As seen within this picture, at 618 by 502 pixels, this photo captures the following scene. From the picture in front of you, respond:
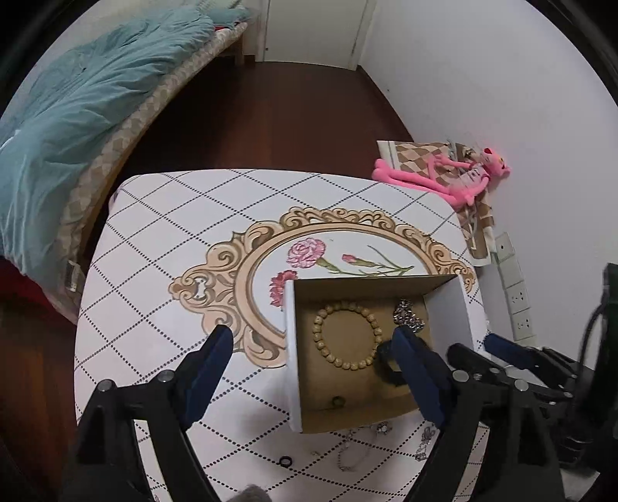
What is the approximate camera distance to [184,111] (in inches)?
41.73

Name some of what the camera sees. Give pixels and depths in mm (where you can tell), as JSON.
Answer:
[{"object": "silver chain", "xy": [408, 315]}, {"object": "table", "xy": [155, 270], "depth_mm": 237}, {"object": "black band", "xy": [388, 367]}, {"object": "open cardboard box", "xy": [450, 309], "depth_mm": 223}, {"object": "pink plush toy", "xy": [452, 174], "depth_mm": 724}, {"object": "teal duvet", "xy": [77, 116]}]

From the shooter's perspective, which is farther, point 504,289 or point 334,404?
point 504,289

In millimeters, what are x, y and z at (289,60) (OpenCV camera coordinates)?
(-207, -1855, 1574)

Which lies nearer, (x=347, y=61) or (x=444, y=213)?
(x=444, y=213)

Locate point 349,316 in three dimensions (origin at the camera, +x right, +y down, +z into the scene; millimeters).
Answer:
(41, 59, 251)

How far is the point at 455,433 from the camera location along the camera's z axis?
0.045m

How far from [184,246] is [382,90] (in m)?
1.783

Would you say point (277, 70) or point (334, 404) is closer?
point (334, 404)

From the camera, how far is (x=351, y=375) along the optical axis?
0.224 meters

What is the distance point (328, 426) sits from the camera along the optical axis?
0.148m

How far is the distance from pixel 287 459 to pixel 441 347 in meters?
0.209

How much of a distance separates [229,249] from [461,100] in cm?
106.1

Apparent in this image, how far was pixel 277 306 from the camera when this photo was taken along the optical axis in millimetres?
246

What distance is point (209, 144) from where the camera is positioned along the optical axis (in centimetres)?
95.7

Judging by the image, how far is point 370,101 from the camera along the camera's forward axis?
1.402m

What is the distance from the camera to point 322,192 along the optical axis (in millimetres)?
322

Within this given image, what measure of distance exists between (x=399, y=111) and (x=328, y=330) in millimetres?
1478
